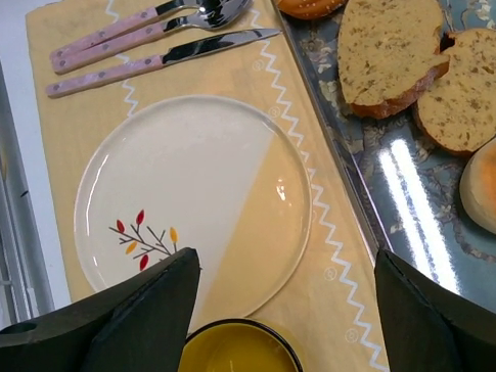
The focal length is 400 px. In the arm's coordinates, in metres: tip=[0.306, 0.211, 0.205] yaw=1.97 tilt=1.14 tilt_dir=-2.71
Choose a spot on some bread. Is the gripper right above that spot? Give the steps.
Bread: pixel (390, 59)
Where the gripper would land: (310, 291)
Offset right in the picture ≈ 0.066 m
Offset up in the picture ≈ 0.180 m
Picture right, in the arm's axes = (cos(yaw), sin(yaw)) = (cos(1.97), sin(1.97)) = (-0.389, 0.921)
Picture up, in the arm's axes = (-sin(yaw), cos(yaw)) = (-0.921, -0.389)
Move = offset right × picture right + offset up × picture up = 0.066 × (-0.389, 0.921) + 0.180 × (-0.921, -0.389) = (-0.191, -0.009) m
New position = tip + move = (0.306, 0.211) + (-0.191, -0.009) = (0.115, 0.202) m
Length of the move = √((-0.191)² + (-0.009)²) = 0.191 m
Lined up (within 0.02 m)? 0.191 ≥ 0.02, so no
